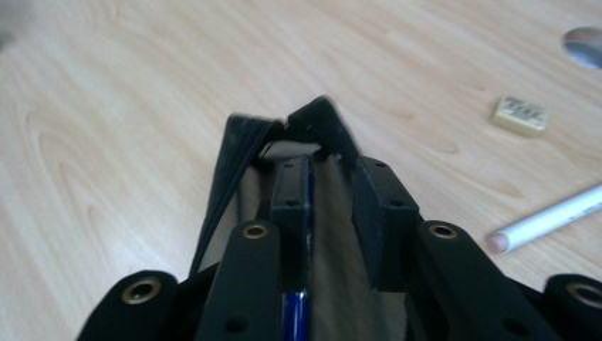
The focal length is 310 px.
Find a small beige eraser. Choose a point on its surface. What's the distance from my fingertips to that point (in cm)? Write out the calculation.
Where the fingertips would meet: pixel (324, 188), depth: about 11.2 cm
Small beige eraser: pixel (520, 114), depth: about 22.5 cm
Forward = object depth - fingertip depth = 22.5 - 11.2 = 11.3 cm
Right of the fingertips: about 15.2 cm
Down from the fingertips: about -4.7 cm
Total distance = sqrt(forward^2 + right^2 + down^2) = sqrt(11.3^2 + 15.2^2 + (-4.7)^2) = 19.5 cm
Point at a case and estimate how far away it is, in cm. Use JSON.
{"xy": [237, 149], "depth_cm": 16.1}
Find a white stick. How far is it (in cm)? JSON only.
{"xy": [545, 219], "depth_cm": 19.2}
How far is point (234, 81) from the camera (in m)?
0.266
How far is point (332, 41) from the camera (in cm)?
28.1
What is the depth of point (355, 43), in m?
0.279
